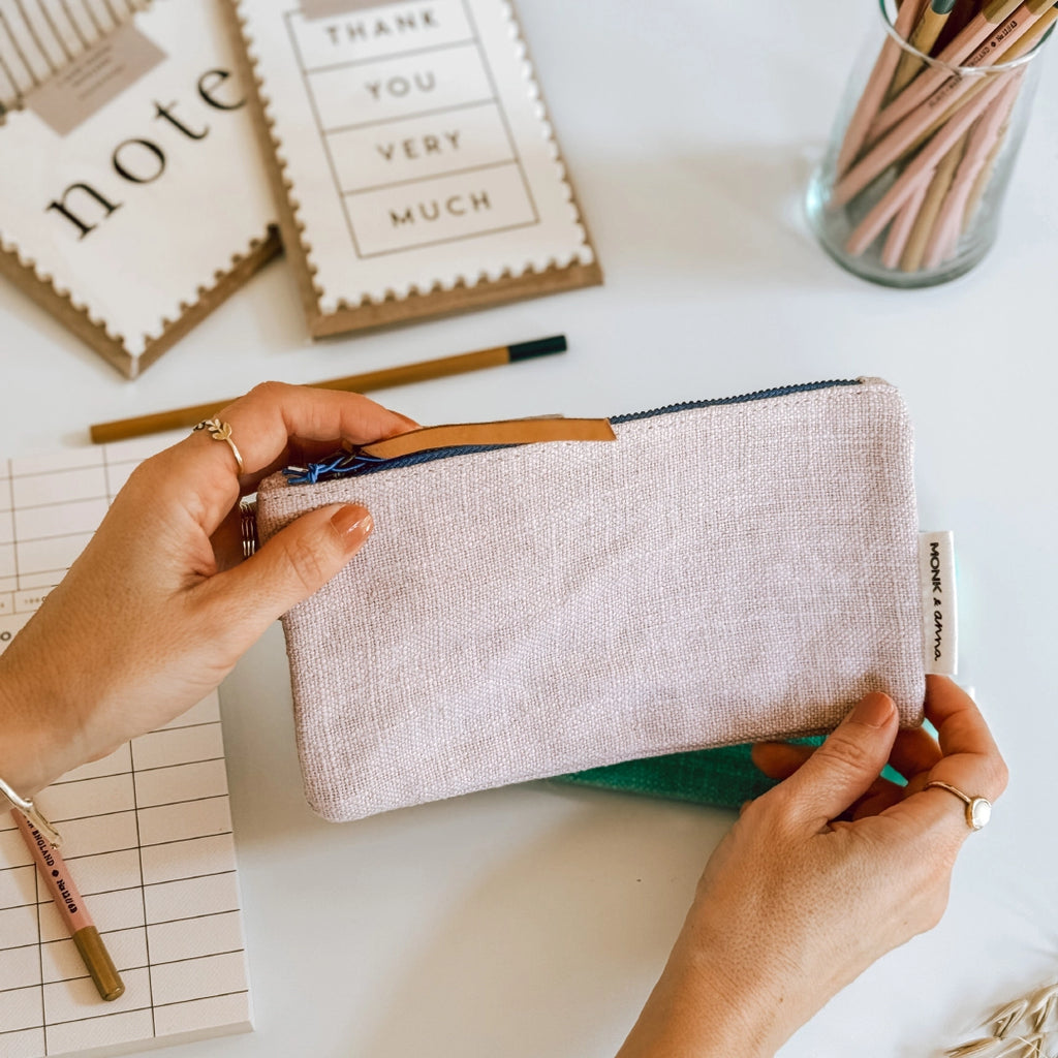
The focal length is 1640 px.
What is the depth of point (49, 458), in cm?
59.2
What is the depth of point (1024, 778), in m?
0.57
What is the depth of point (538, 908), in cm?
54.8
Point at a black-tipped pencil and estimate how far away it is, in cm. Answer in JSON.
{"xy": [344, 385], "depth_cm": 59.9}
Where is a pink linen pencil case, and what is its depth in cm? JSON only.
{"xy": [608, 596], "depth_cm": 50.4}
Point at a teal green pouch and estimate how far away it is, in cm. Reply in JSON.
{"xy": [691, 776], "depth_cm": 55.6}
